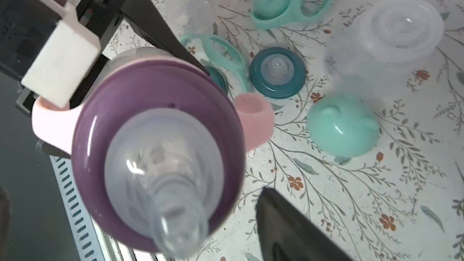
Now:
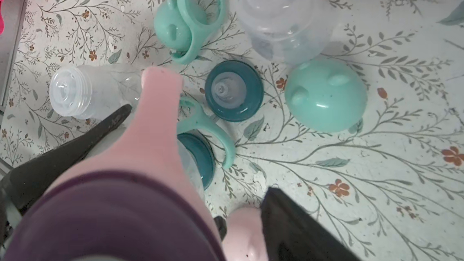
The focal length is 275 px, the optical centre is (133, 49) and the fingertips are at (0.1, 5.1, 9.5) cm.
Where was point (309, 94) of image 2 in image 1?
[340, 115]
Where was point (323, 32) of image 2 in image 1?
[383, 89]
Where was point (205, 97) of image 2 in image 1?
[251, 62]
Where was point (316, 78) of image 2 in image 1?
[353, 109]
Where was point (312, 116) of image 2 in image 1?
[323, 130]
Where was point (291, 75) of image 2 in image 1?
[329, 96]
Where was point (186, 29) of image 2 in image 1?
[285, 4]
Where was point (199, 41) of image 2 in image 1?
[284, 20]
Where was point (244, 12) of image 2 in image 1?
[369, 26]
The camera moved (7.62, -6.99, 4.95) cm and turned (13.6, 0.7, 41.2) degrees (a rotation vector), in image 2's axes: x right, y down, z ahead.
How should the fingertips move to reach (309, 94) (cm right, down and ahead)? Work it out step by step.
Same point in image 1: (340, 115)
Lens distortion: small
With the camera's turn undone = (340, 115) rotated by (-13.6, -0.7, -41.2) degrees = (353, 22)
Parallax in y = 22 - 94 = -72 px
Pixels from centre = 22 - 49 = -27 px
Depth = (focal length * move down - pixels from centre * move ahead) / parallax = (275 * (-6.99) - (-27) * 4.95) / (-72) = (-1922.25 - (-133.65)) / (-72) = -1788.6 / (-72) = 24.8 cm
Right of the camera ≈ 15.9 cm
Down from the camera ≈ 3.8 cm
Offset = (right, down, depth) - fingertips = (15.9, 3.8, 24.8) - (0.1, 5.1, 9.5) = (15.8, -1.3, 15.3) cm
Between the fingers? no
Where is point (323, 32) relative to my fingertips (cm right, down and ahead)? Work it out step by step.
Same point in image 1: (383, 89)
Lens distortion: small, but non-square pixels can throw off triangulation
Estimated depth ≈ 26.8 cm
Right of the camera ≈ 18.6 cm
Down from the camera ≈ -1.5 cm
Offset = (right, down, depth) - fingertips = (18.6, -1.5, 26.8) - (0.1, 5.1, 9.5) = (18.5, -6.6, 17.3) cm
Between the fingers? no
